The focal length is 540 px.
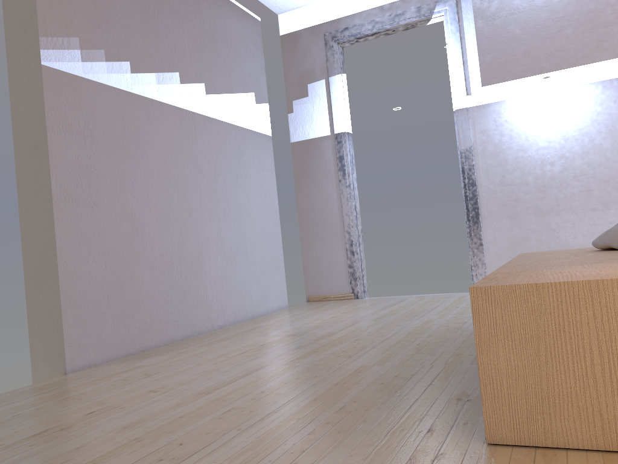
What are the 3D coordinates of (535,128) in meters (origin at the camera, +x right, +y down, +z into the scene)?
(1.53, -0.70, 3.61)

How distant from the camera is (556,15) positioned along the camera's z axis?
3345 millimetres

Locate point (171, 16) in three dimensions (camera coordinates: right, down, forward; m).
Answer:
(-0.80, -1.25, 3.12)

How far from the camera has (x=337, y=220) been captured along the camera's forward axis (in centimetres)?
423

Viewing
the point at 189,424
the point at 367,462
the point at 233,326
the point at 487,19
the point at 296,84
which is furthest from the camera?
the point at 296,84

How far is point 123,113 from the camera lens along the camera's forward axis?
269 cm

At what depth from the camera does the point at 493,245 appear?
12.2 feet

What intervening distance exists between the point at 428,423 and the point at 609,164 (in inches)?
115

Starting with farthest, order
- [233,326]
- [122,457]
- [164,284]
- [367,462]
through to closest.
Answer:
[233,326] → [164,284] → [122,457] → [367,462]

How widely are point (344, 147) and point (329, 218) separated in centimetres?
57

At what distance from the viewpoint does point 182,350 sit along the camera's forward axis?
8.40 feet

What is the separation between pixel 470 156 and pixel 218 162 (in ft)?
5.78

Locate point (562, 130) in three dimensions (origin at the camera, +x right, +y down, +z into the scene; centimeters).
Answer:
(168, -67, 354)

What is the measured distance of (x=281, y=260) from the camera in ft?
13.2

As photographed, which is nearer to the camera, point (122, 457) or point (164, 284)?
point (122, 457)

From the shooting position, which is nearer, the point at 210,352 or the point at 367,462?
the point at 367,462

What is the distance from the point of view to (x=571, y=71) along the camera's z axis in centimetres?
339

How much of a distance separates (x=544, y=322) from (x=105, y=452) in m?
0.98

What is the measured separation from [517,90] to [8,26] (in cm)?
304

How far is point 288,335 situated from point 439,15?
8.66 feet

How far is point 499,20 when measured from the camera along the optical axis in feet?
11.5

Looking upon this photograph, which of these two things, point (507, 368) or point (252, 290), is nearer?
point (507, 368)

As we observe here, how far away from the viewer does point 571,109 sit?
11.5ft
